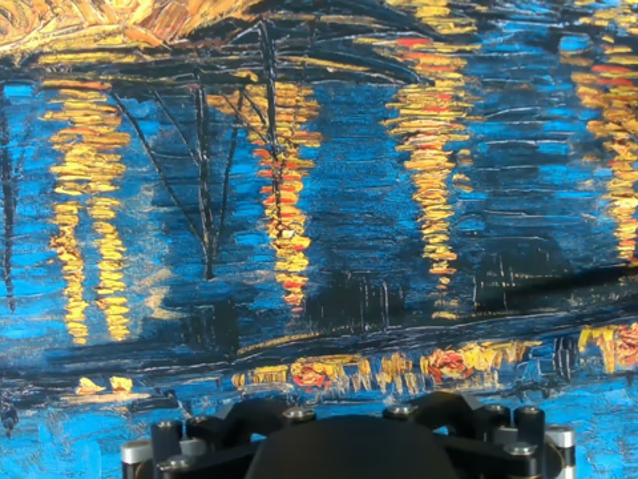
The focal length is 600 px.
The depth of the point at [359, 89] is 44.3 cm.
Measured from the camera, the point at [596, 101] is 43.5 cm away.
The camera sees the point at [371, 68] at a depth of 44.2 cm.
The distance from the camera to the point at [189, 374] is 44.5 cm.
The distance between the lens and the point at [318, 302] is 44.3 cm.
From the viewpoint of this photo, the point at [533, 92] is 43.7 cm away.
